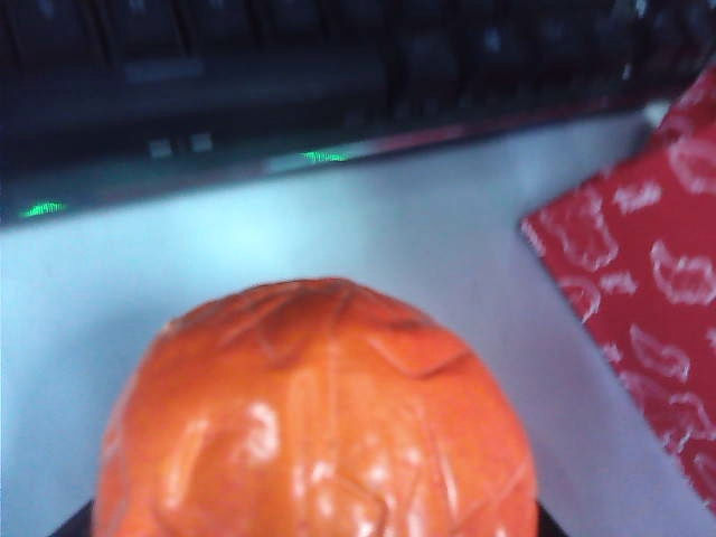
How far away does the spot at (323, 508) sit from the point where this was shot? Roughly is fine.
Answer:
7cm
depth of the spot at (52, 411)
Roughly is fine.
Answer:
13cm
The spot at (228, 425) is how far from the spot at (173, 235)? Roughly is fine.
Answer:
9cm
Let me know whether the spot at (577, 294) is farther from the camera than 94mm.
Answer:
Yep
